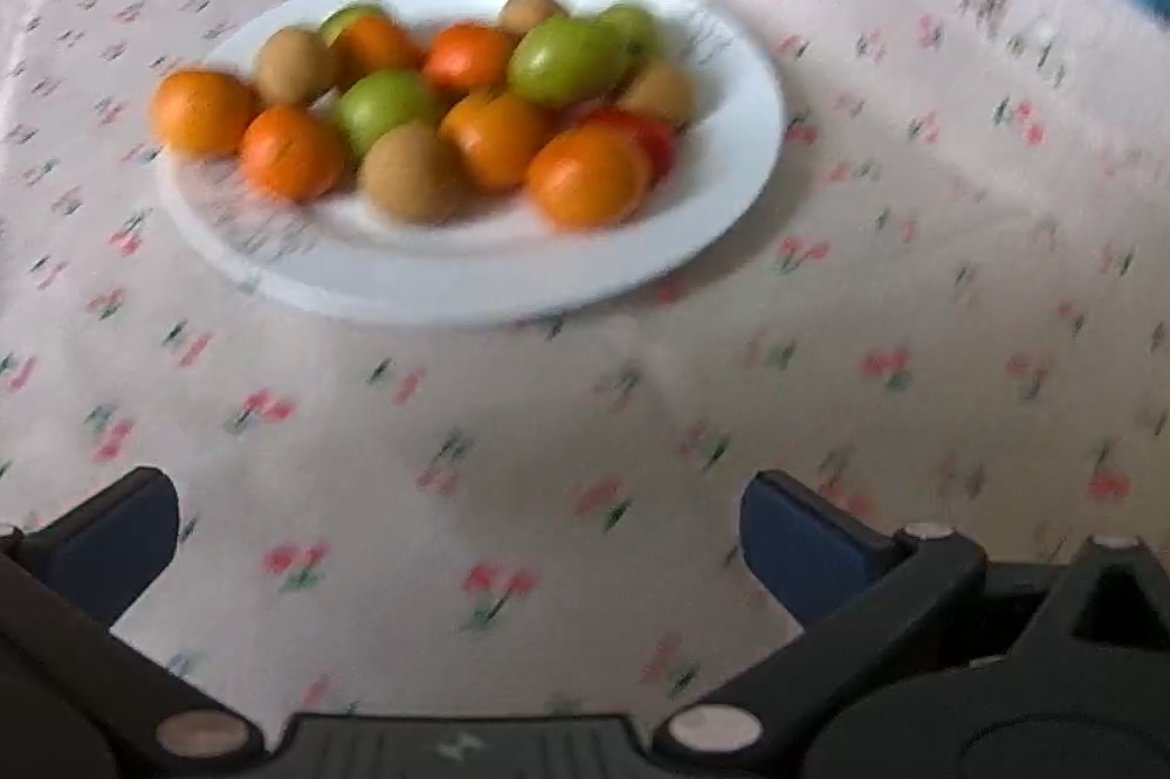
Drag the white plate at (342, 260) horizontally toward the nearest side edge of the frame. Which of its sides is at the front, left or right?
Answer:
left
Turning the image 90 degrees counterclockwise, in which half would the white plate at (342, 260) land, bottom or top?
Answer:
bottom
